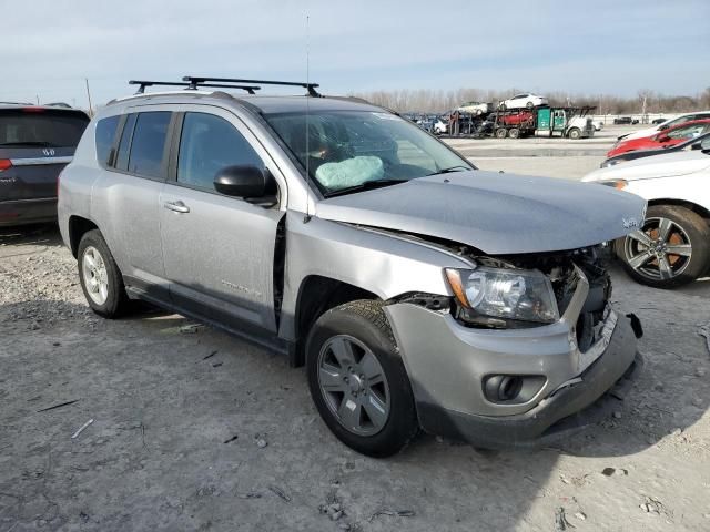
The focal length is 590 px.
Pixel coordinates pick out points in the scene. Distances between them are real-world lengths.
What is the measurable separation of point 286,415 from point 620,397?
1.81 metres

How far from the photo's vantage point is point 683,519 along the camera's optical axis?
99.1 inches

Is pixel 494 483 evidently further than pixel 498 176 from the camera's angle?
No

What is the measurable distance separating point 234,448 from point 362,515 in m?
0.86

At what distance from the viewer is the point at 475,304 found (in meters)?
2.50

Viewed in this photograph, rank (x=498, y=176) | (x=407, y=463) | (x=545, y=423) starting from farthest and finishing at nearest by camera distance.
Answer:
(x=498, y=176) → (x=407, y=463) → (x=545, y=423)

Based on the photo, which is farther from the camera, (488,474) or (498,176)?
(498,176)

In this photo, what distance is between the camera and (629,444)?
121 inches

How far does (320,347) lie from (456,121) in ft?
148

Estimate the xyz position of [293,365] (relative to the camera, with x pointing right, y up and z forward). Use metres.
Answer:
(-0.35, -0.57, 3.35)

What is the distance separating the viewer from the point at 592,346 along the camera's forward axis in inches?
108

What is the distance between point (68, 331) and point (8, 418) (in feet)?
4.72

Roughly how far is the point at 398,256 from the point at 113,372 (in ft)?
8.04

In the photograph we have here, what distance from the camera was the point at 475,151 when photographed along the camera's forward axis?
2819 cm

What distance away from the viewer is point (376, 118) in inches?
162

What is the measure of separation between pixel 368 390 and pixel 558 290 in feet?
3.35

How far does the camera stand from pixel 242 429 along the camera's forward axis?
10.8 feet

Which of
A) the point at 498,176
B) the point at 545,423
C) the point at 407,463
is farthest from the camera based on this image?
the point at 498,176

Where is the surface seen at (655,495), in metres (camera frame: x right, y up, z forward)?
(1.36, -1.05, 2.67)

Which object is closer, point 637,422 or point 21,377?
point 637,422

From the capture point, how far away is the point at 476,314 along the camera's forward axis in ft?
8.23

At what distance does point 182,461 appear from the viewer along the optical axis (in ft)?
9.81

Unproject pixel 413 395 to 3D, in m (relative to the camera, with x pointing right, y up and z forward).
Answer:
(0.27, -0.59, 2.69)
